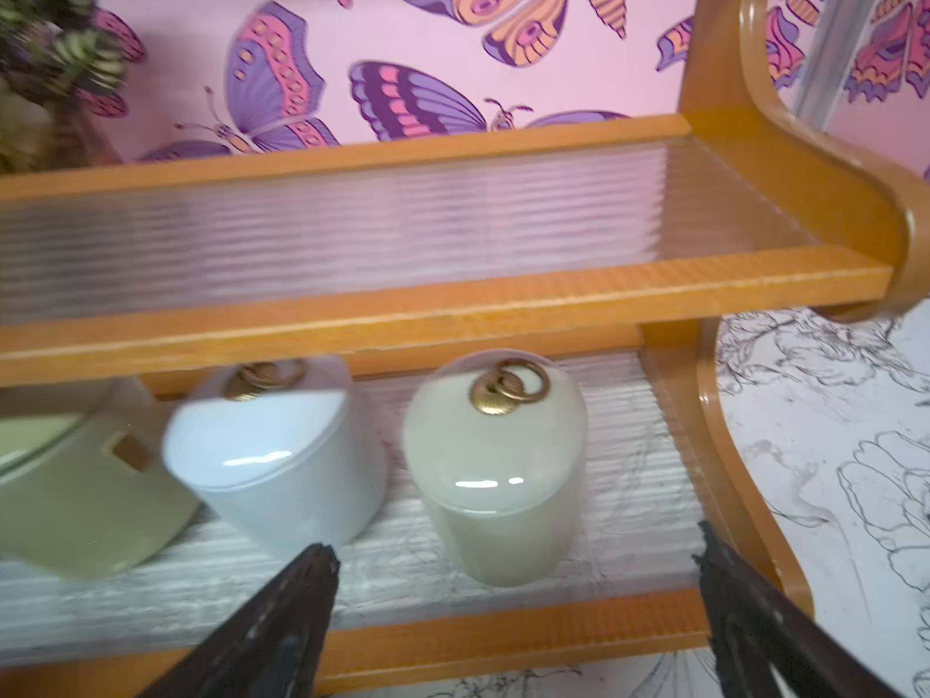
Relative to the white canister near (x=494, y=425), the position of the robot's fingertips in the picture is lower.
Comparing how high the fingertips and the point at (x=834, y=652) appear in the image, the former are higher.
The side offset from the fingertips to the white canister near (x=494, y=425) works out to 0.008 metres to the left.
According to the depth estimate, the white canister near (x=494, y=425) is 0.149 metres from the camera.
